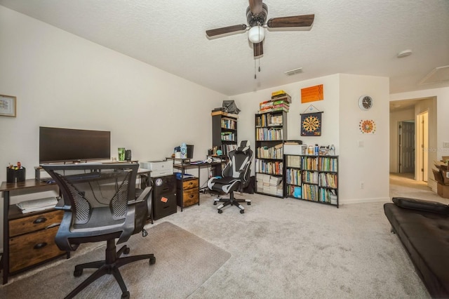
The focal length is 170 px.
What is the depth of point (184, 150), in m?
3.15
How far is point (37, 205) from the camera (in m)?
1.60
